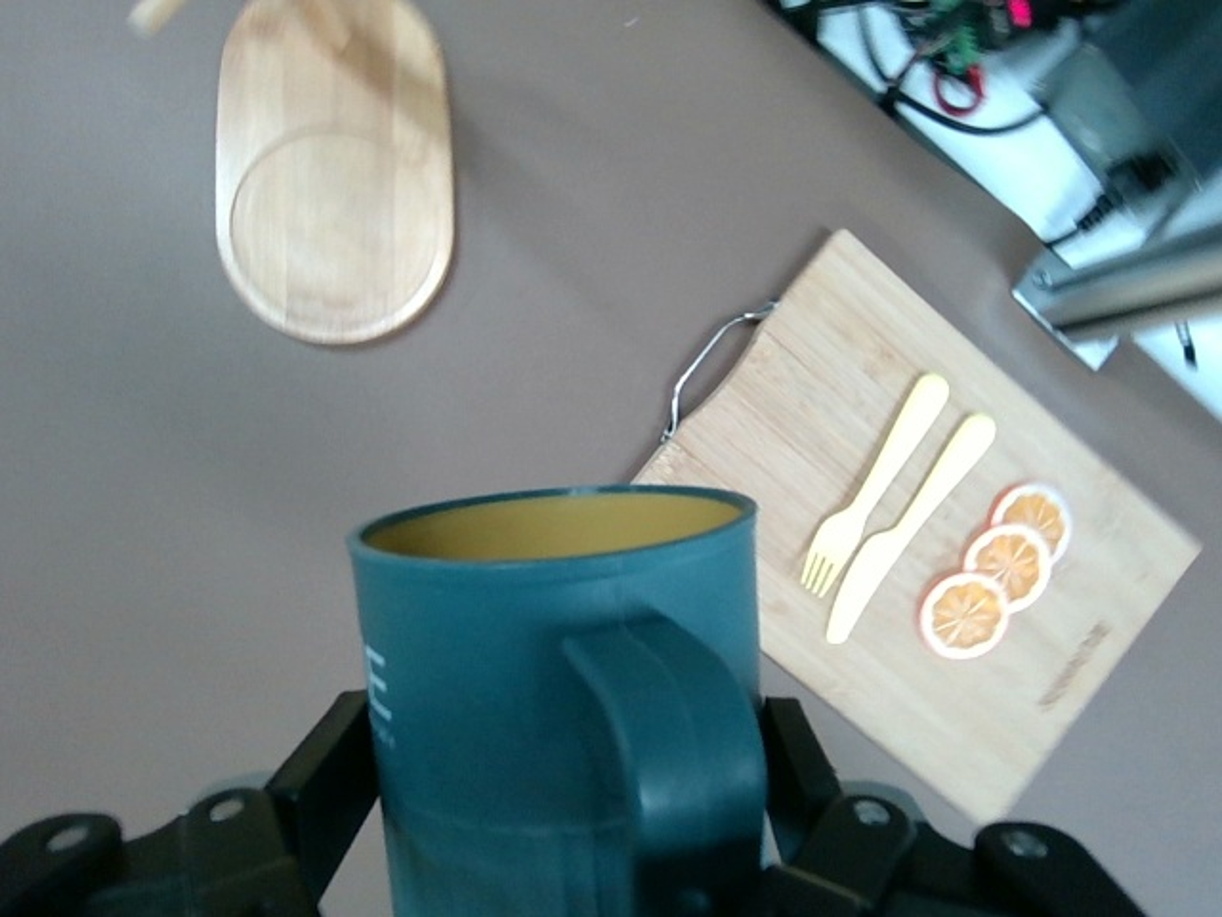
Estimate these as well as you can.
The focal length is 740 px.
Edge to edge, the cutting board seen at [787, 434] spans 12.8 inches.
Straight-line distance, the cutting board seen at [787, 434] to the cup seen at [562, 639]: 14.9 inches.
The camera sees the cutting board seen at [787, 434] at a depth of 18.1 inches.
